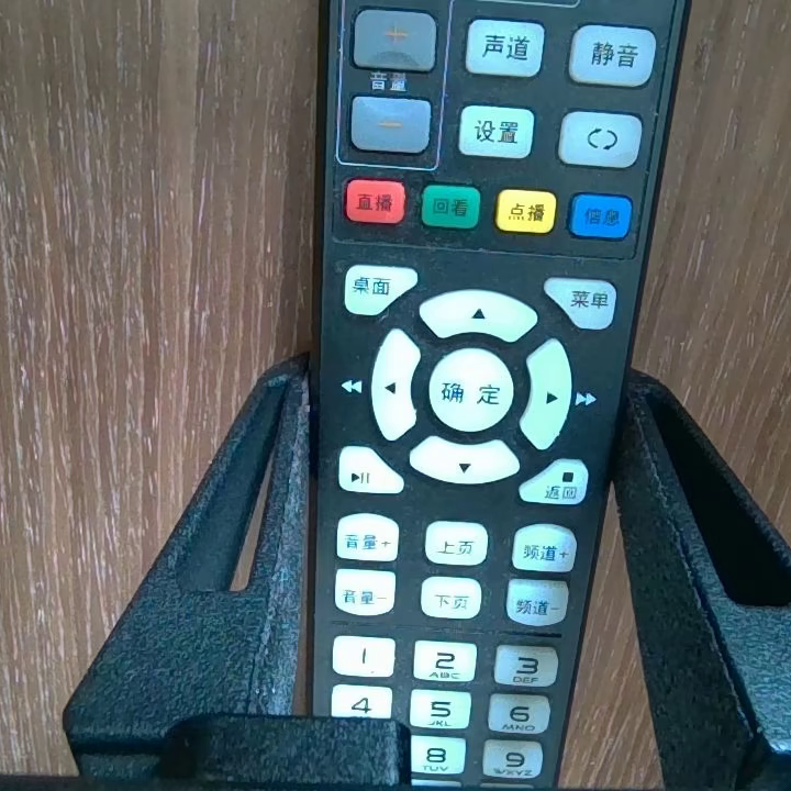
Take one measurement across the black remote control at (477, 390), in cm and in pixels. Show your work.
Physical size ≈ 4.4 cm
Edge pixels: (314, 386), (619, 394)
Size in pixels = sqrt((619 - 314)^2 + (394 - 386)^2) = 305 px
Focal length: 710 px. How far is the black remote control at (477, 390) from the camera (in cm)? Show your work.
Distance from the camera = focal length * physical size / size in pixels = 710 * 4.4 / 305 = 10.2 cm
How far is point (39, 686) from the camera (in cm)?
14.5
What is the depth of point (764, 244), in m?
0.12
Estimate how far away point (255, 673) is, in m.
0.07
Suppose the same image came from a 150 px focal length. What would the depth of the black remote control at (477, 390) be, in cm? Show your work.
Distance from the camera = focal length * physical size / size in pixels = 150 * 4.4 / 305 = 2.2 cm
